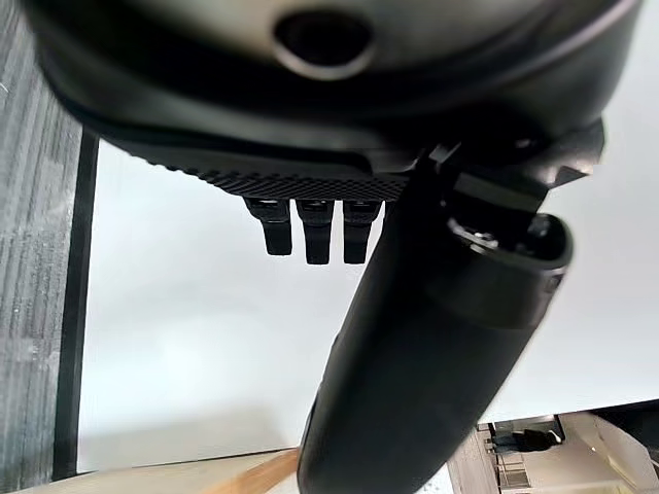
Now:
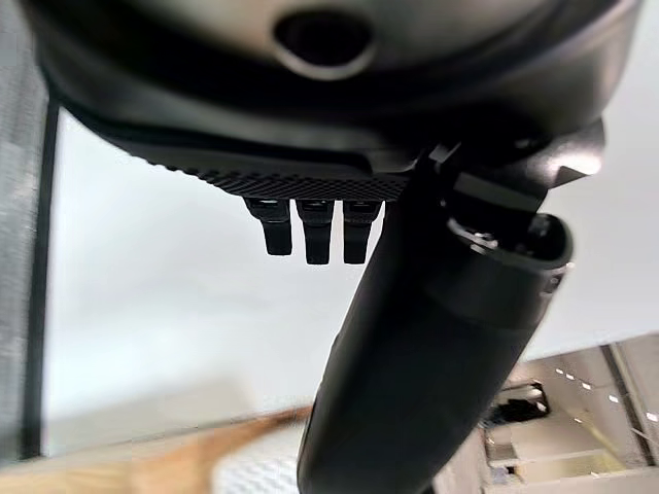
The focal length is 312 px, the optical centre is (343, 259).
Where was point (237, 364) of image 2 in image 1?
[264, 390]
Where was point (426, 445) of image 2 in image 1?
on the gripper
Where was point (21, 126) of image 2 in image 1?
[62, 143]
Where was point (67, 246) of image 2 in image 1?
[100, 260]
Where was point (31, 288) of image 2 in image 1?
[65, 302]
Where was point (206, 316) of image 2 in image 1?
[235, 339]
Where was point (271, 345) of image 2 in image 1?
[299, 373]
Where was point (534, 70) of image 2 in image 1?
on the gripper
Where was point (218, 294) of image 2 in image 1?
[248, 318]
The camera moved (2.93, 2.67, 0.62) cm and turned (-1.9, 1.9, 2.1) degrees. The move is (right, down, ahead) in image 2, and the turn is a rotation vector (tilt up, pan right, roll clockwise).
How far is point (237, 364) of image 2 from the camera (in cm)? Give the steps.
In image 1: (264, 390)
Lens distortion: small
With the camera's turn undone = (264, 390) rotated by (1.9, -1.9, -2.1) degrees = (259, 382)
Shift in x = 259 − 237 = 22 px
Pixels from centre = 259 − 343 = -84 px
Depth = (focal length × move right − pixels from centre × move ahead) / shift = (312 × 2.93 − (-84) × 0.62) / 22 = (914.16 − (-52.08)) / 22 = 966.24 / 22 = 43.9 cm
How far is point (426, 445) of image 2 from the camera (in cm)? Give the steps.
In image 1: it moves with the camera, so can't triangulate
Depth by eye ≈ 8.1 cm
